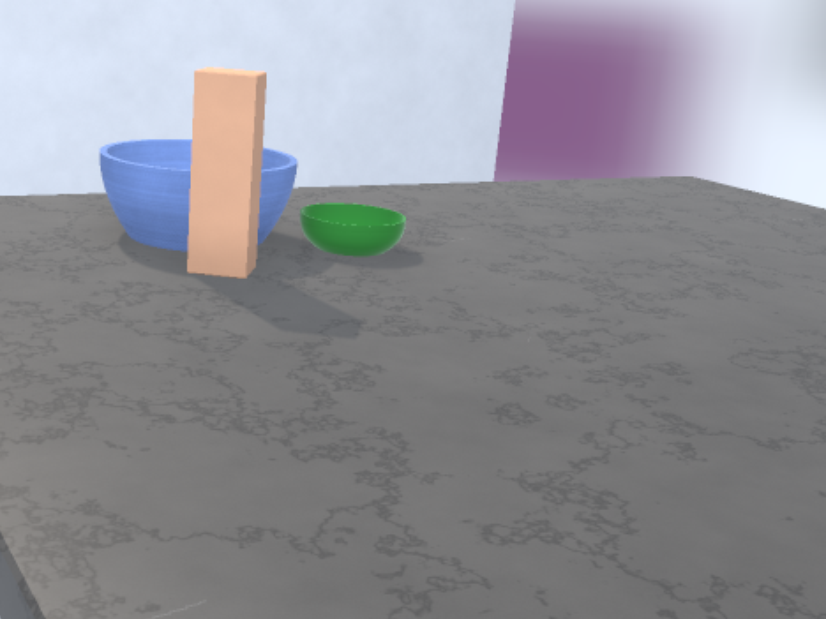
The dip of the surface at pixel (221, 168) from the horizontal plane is 90 deg.
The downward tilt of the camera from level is 16 deg.
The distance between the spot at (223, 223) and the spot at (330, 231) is 97 mm.
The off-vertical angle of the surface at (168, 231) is 28 deg.
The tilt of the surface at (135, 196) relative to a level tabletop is 74 deg.
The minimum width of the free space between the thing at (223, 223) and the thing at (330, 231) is 59 mm.
